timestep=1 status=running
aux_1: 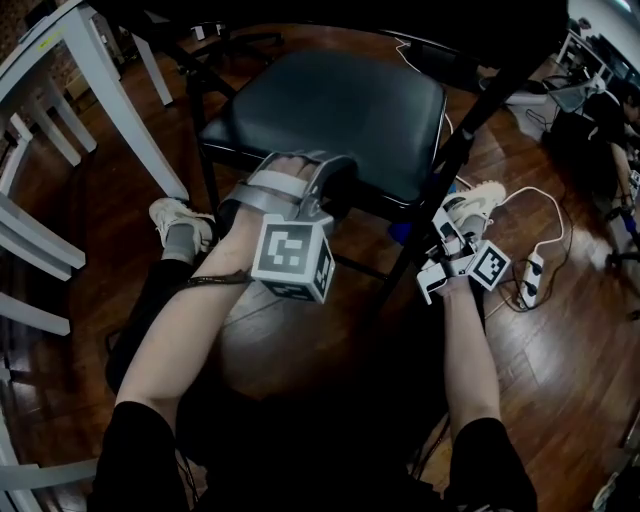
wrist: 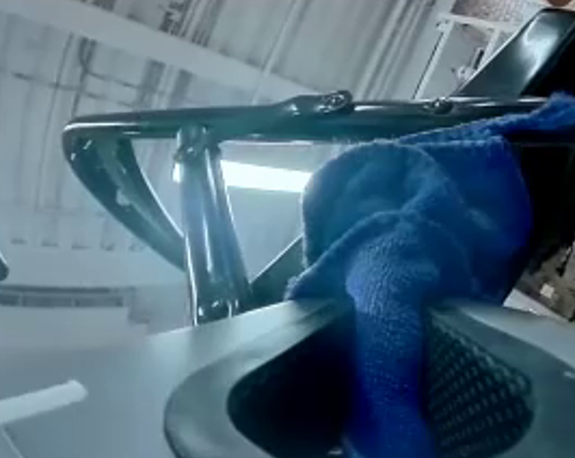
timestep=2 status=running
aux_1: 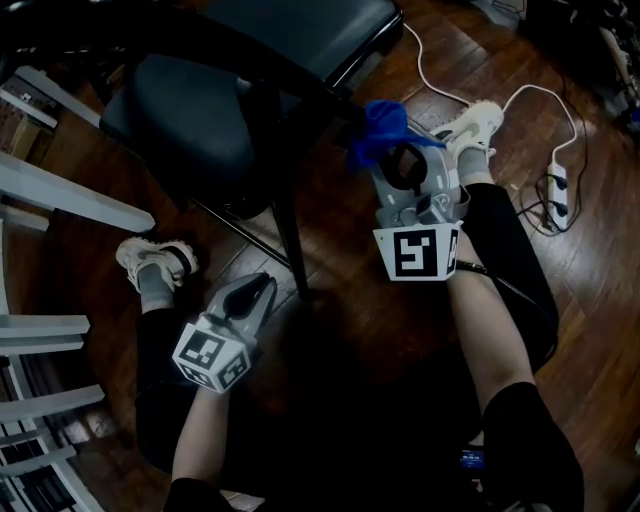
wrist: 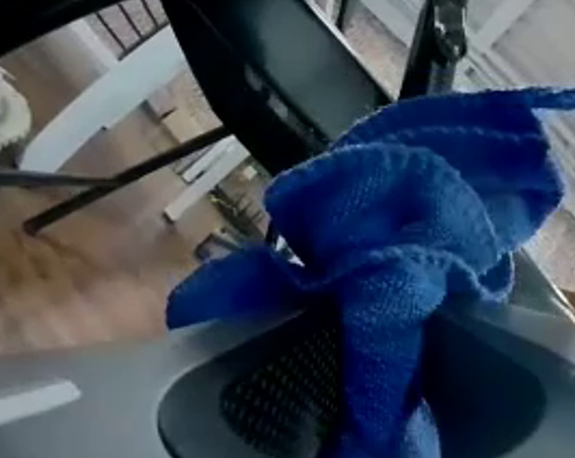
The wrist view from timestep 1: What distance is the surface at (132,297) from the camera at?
about 335 cm

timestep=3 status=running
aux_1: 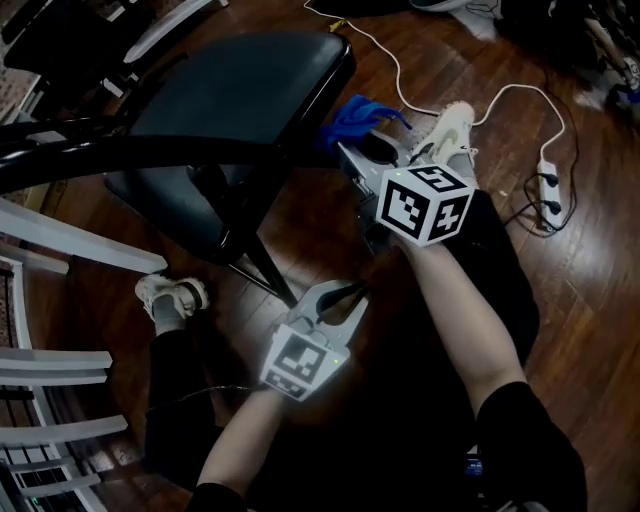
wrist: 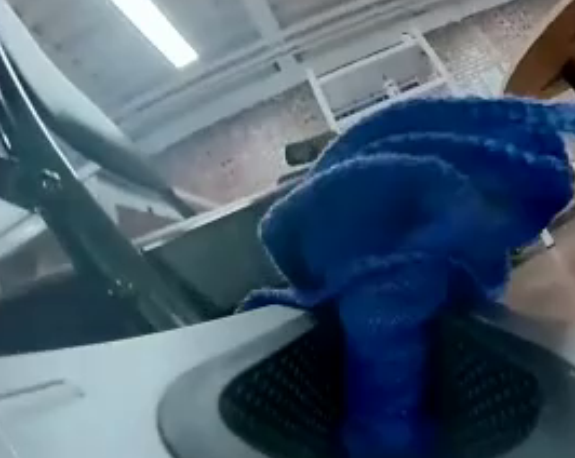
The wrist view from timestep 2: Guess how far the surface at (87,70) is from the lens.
about 177 cm

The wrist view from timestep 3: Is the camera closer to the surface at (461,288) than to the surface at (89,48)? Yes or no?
yes

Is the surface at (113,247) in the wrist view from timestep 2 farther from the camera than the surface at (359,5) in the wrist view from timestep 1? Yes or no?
no

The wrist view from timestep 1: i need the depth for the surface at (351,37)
about 290 cm

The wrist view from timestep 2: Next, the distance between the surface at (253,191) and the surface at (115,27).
about 184 cm

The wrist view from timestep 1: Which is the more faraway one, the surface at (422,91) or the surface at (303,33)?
the surface at (303,33)

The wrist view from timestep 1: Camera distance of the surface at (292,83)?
about 262 cm

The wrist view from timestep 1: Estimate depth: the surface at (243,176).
about 264 cm

